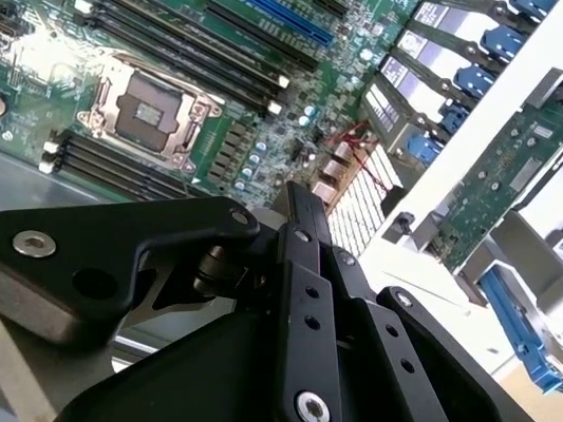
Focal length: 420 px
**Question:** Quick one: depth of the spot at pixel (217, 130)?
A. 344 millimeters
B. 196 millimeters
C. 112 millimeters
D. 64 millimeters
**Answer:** A

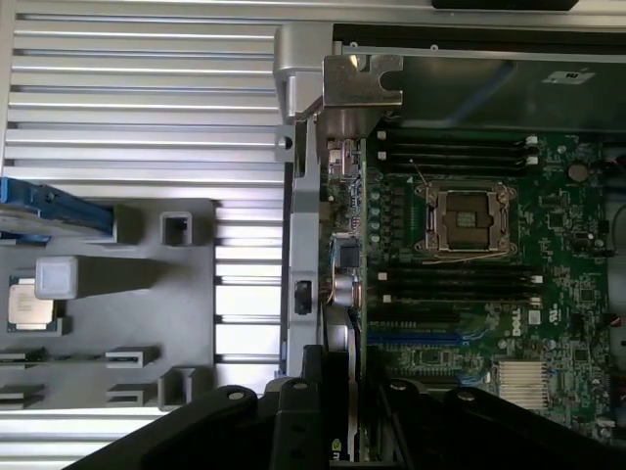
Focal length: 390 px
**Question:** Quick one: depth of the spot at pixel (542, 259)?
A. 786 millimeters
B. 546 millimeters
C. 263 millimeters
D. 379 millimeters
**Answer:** D

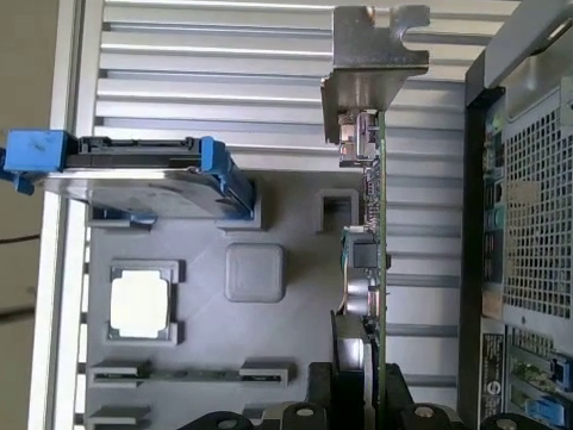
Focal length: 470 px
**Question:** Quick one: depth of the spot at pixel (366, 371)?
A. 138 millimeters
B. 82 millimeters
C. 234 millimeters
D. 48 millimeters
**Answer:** A

